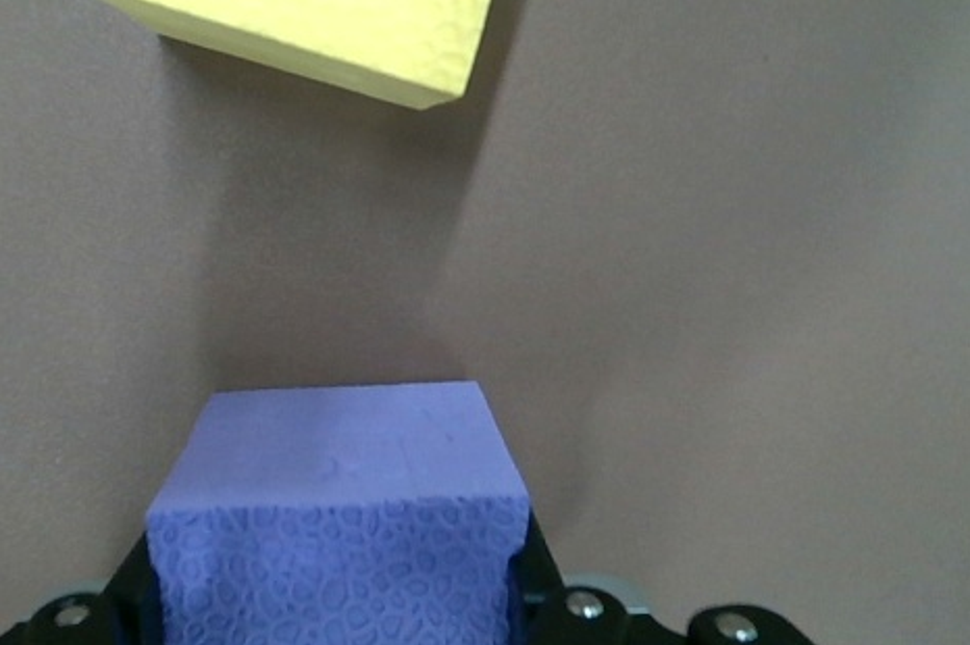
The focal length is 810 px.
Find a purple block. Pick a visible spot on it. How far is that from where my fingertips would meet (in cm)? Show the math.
Where the fingertips would meet: at (347, 527), depth ~ 16.4 cm
Purple block: at (338, 527), depth ~ 11.9 cm
Ahead = object depth - fingertip depth = 11.9 - 16.4 = -4.5 cm
Right of the fingertips ~ 0.2 cm
Down from the fingertips ~ -1.6 cm
Total distance = sqrt(ahead**2 + right**2 + down**2) = sqrt((-4.5)**2 + 0.2**2 + (-1.6)**2) = 4.8 cm
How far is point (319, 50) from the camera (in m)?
0.11
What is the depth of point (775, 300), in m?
0.19
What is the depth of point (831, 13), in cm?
18.0
